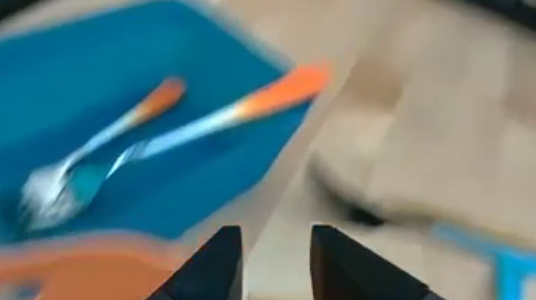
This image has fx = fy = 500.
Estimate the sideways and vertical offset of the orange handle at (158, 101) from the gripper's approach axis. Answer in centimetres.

5.8 cm to the left, 2.5 cm down

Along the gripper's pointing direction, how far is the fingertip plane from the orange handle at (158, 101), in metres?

0.238 m

